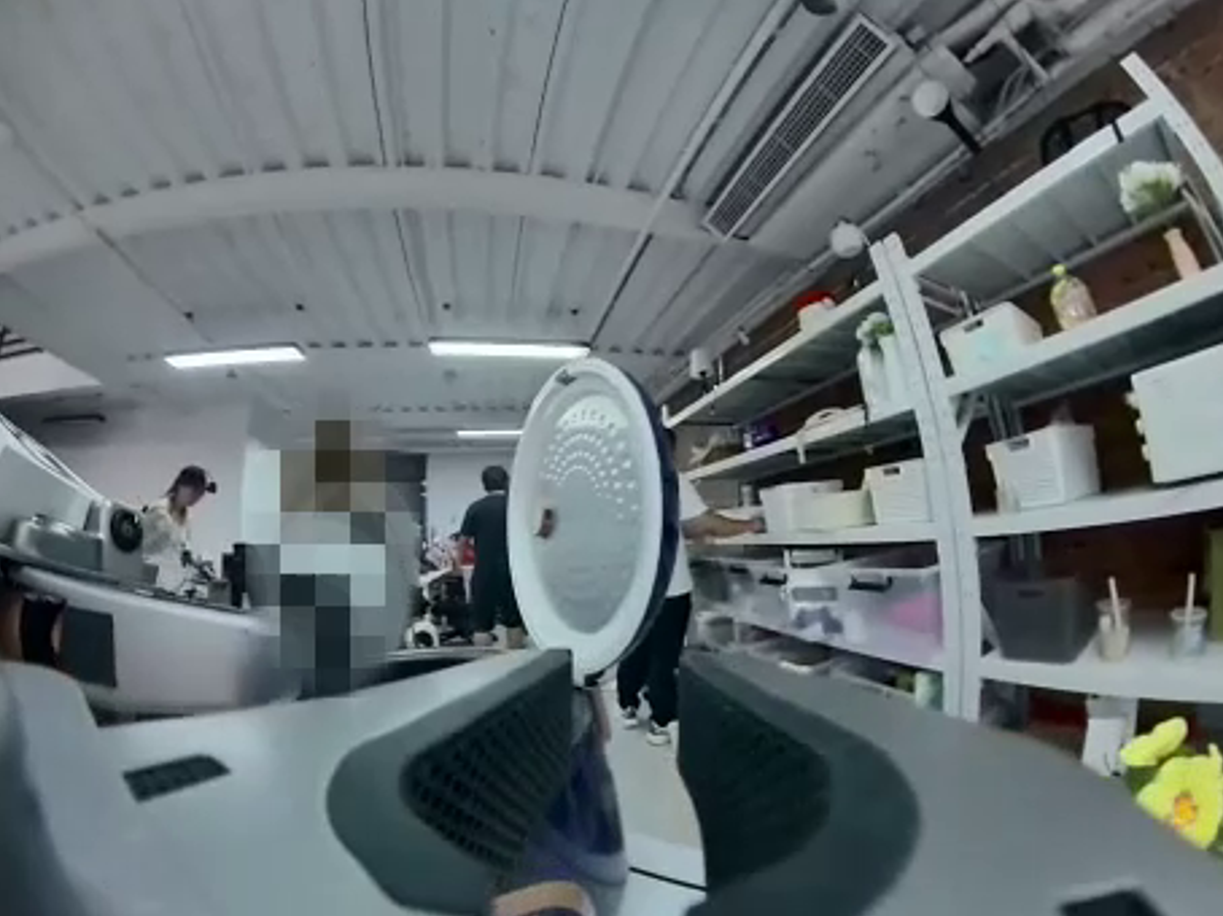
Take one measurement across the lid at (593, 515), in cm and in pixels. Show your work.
Actual size: about 24.4 cm
Edges: (593, 359), (593, 677)
Size in pixels = 677 - 359 = 318 px
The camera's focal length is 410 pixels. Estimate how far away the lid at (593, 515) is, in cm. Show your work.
Distance = focal length * actual size / size in pixels = 410 * 24.4 / 318 = 31.5 cm
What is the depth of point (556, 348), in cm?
292.6
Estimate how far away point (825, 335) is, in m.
1.535
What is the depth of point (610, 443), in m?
0.322
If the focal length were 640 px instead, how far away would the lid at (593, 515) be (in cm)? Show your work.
Distance = focal length * actual size / size in pixels = 640 * 24.4 / 318 = 49.1 cm
